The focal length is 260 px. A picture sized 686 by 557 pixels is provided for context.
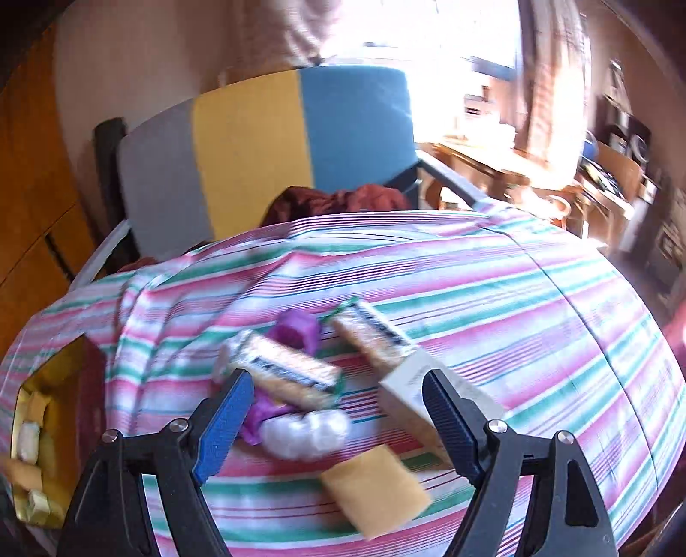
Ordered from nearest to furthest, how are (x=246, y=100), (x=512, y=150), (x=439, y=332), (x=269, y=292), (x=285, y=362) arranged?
(x=285, y=362)
(x=439, y=332)
(x=269, y=292)
(x=246, y=100)
(x=512, y=150)

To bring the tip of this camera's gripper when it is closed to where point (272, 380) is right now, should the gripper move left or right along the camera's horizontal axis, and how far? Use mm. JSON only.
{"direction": "left", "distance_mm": 58}

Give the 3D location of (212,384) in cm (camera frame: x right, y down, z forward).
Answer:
(-13.6, 9.3, 25.4)

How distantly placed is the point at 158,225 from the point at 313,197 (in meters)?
0.666

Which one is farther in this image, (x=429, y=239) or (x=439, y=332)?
(x=429, y=239)

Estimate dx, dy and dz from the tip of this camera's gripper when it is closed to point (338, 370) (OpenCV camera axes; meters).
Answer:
(0.001, 0.032, 0.119)

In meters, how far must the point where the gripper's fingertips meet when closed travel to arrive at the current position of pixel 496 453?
0.086

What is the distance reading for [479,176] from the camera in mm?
742

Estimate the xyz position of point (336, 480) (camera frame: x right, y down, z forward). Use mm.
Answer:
(0, 131, 159)

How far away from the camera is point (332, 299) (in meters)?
0.335

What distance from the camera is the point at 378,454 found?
16.9 cm

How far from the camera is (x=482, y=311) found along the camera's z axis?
0.300 meters

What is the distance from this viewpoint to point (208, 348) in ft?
0.934

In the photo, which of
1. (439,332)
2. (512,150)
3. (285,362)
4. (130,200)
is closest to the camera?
(285,362)

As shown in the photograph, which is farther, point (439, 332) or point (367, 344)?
point (439, 332)

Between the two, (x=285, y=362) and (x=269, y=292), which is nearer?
(x=285, y=362)

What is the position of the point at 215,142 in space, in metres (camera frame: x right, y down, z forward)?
(-0.401, -0.520, 0.692)

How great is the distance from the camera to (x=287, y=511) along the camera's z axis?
163mm

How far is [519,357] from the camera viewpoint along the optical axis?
24.4cm

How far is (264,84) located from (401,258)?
75.9cm

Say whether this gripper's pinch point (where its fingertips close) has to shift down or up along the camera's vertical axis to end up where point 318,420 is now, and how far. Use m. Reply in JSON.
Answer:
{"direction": "down", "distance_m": 0.058}

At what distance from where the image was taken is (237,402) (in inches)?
3.77

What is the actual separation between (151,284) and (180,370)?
21.5cm

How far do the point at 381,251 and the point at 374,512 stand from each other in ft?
1.126

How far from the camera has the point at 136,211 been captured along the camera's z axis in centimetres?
76.9

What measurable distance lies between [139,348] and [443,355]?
0.387 metres

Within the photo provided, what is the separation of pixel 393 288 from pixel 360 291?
44 mm
